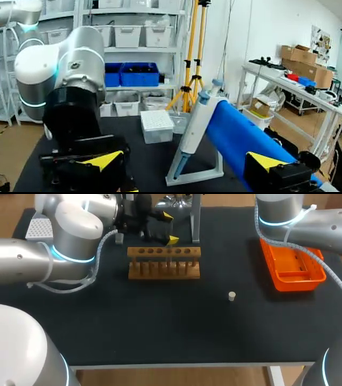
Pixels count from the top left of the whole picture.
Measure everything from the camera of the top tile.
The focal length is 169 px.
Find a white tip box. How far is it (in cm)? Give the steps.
Pixel: (157, 126)
Edge pixels: (142, 128), (174, 124)
Apparent size = √((174 - 142)² + (128 - 124)²) = 32 px
Real size ≈ 11.1 cm
Distance from the camera = focal length · real size / apparent size = 169 · 11.1 / 32 = 58.6 cm
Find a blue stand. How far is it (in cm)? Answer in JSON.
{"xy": [215, 174], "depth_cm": 43.7}
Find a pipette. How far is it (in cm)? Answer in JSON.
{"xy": [195, 133], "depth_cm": 29.2}
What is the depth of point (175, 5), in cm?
161.9
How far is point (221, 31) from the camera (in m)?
2.422
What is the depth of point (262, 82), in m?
3.030
